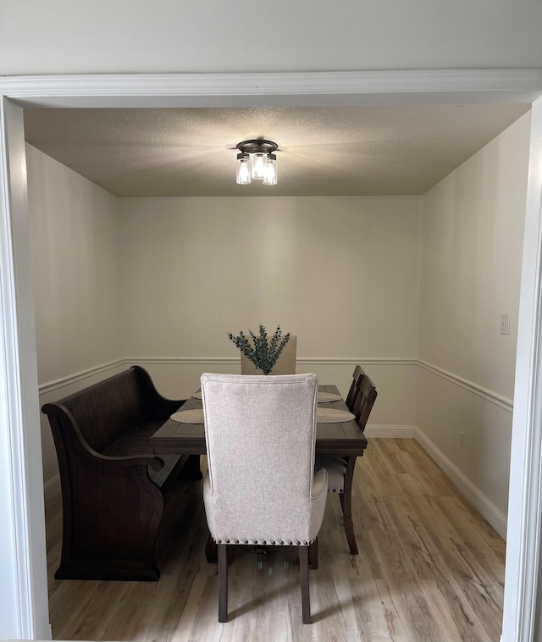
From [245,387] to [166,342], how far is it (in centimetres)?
287

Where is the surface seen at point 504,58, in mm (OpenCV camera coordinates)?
(756, -852, 1334)

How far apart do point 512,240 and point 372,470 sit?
2.10 metres

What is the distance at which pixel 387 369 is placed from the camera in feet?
13.9

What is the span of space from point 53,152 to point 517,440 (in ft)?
10.3

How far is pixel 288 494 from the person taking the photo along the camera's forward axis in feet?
5.69

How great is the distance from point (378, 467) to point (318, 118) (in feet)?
9.03

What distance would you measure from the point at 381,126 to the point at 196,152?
49.0 inches

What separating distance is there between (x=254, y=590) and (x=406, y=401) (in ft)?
8.96

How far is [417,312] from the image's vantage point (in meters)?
4.20

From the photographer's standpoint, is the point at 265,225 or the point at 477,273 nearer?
the point at 477,273

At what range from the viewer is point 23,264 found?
1459 mm

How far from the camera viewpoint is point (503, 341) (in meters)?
2.47

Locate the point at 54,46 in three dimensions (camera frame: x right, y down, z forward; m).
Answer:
(-0.72, -0.92, 1.37)

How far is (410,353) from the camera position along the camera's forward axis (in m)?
4.22

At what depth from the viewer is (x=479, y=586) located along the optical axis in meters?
2.03

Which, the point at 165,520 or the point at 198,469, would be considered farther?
the point at 198,469

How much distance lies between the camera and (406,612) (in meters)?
1.85

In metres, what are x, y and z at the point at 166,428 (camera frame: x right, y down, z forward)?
(-0.54, 0.56, 2.13)

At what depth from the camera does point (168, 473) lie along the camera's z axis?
235 cm

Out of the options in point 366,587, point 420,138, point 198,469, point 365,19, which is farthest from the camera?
point 198,469

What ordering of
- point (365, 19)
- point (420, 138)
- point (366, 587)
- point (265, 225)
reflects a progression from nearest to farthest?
point (365, 19)
point (366, 587)
point (420, 138)
point (265, 225)

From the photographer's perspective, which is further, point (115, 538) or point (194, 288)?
point (194, 288)
